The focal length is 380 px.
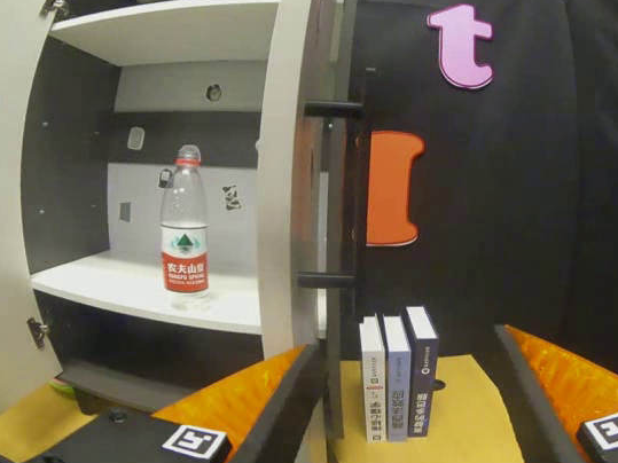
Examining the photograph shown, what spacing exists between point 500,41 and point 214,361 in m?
1.158

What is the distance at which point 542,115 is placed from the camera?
80.2 centimetres

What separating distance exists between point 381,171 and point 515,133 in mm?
397

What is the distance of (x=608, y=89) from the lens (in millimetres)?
684

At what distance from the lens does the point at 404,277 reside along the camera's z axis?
0.888m

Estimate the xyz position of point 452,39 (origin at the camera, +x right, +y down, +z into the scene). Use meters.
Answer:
(0.361, -0.579, 0.791)

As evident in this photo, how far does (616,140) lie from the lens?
27.07 inches

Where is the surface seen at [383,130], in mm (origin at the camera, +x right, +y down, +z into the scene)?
(174, -276, 832)

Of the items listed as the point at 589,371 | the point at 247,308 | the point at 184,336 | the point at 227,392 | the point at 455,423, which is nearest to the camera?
the point at 589,371

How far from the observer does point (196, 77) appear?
0.702m

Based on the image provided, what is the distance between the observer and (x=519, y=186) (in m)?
0.837

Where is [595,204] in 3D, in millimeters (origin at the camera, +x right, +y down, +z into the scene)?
(777, -61, 776)

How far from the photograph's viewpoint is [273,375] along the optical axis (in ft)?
0.431

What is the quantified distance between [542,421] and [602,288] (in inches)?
39.66

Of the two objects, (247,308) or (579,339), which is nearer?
(247,308)

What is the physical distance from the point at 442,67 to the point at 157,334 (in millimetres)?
1021

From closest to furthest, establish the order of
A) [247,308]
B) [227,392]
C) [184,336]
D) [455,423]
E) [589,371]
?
[589,371], [227,392], [247,308], [455,423], [184,336]

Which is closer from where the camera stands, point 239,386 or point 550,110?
point 239,386

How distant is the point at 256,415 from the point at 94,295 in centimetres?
49.9

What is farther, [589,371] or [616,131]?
[616,131]

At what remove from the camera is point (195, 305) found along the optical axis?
51.3 cm

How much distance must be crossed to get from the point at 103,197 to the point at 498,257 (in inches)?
38.92

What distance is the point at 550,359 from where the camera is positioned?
0.335ft
